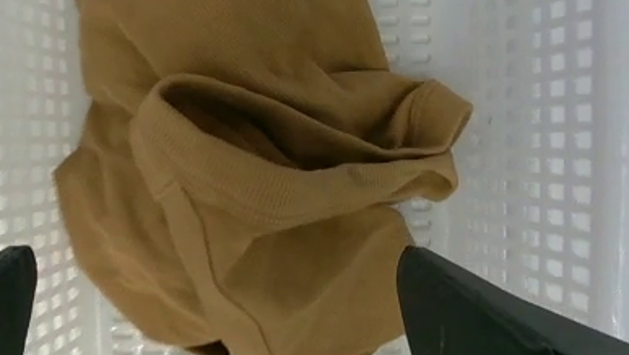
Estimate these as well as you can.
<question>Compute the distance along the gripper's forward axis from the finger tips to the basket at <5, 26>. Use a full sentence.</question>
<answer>Looking down the gripper's axis, the fingertips are behind the basket at <5, 26> by 0.140 m.</answer>
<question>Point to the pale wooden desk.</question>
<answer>I can't tell, because I don't see any pale wooden desk.</answer>
